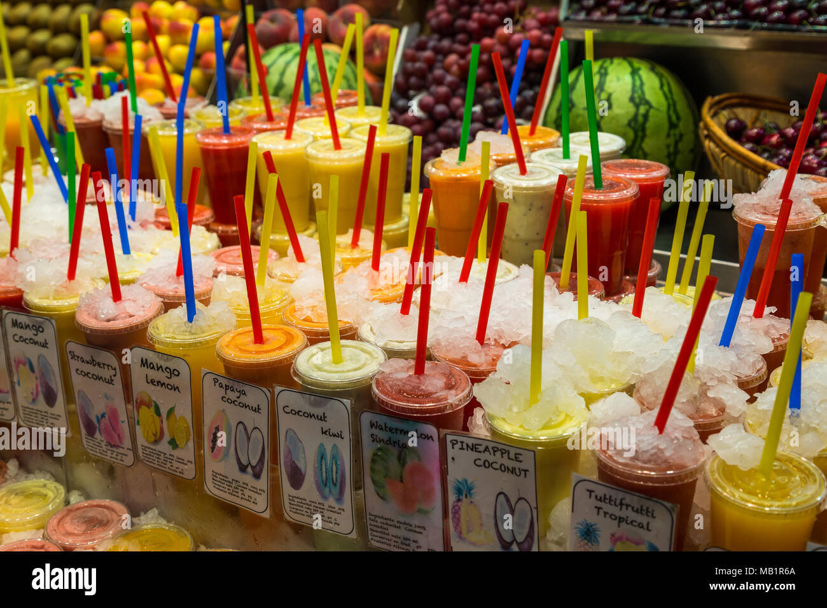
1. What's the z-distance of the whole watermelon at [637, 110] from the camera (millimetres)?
2094 millimetres or so.
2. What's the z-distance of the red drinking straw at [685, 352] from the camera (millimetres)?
1006 millimetres or so.
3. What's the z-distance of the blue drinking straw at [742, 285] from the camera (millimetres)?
1119 millimetres or so.
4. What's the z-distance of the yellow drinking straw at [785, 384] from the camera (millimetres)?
975 millimetres or so.
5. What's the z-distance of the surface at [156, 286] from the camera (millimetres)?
1401 millimetres or so.
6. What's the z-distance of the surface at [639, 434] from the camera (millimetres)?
1036 millimetres or so.
